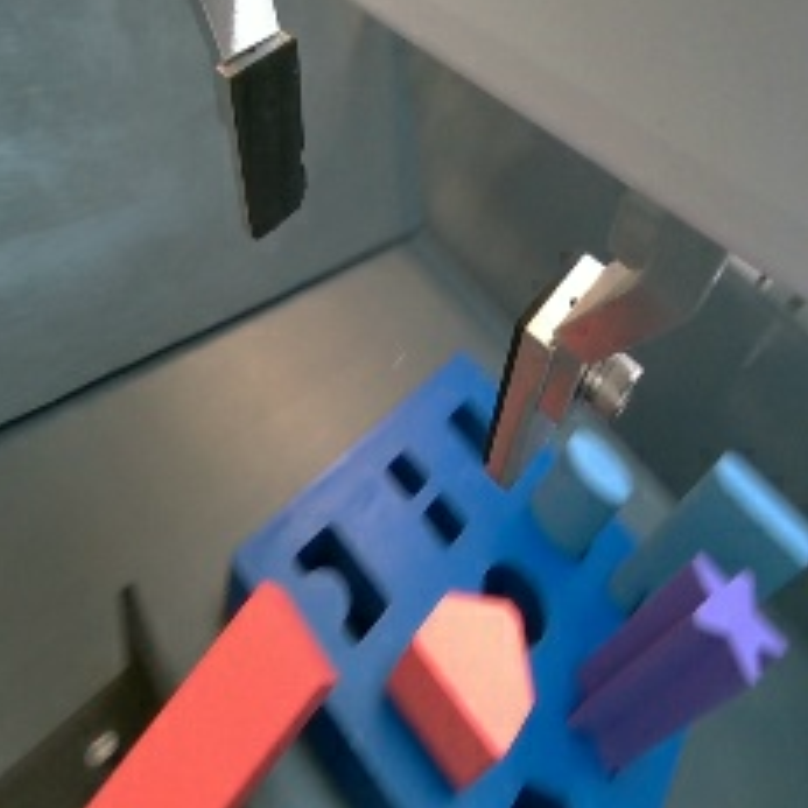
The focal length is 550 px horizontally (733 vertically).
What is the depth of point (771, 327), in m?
0.422
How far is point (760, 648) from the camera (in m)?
0.230
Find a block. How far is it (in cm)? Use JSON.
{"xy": [267, 676], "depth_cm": 21.2}
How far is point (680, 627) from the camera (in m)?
0.237
